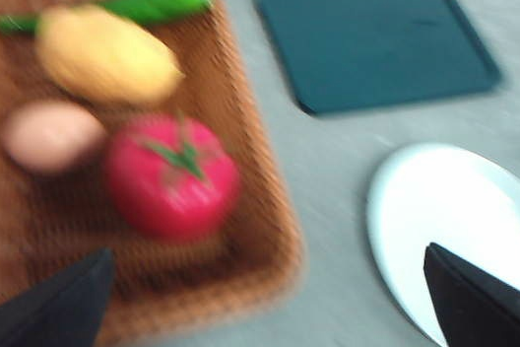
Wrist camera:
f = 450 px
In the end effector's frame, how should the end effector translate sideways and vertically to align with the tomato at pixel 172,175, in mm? left 60, down 37
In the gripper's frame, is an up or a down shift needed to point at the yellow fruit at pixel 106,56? up
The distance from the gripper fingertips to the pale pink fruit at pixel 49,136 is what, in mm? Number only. 226
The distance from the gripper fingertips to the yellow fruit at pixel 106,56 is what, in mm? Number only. 239
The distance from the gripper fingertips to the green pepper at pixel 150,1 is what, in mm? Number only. 294
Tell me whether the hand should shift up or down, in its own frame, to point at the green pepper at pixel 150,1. up
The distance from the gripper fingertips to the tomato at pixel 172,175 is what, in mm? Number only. 158
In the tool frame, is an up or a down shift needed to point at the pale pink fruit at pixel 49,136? down
